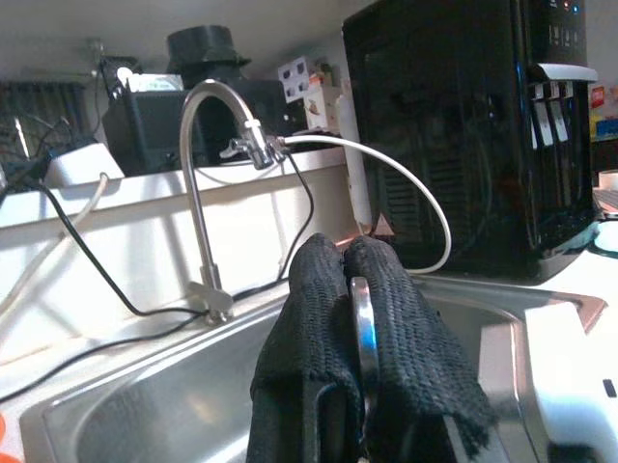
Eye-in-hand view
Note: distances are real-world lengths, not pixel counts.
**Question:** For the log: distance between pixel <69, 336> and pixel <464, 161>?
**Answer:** ~0.620 meters

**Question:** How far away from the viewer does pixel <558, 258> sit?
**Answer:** ~0.576 meters

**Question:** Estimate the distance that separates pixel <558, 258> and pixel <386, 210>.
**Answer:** ~0.280 meters

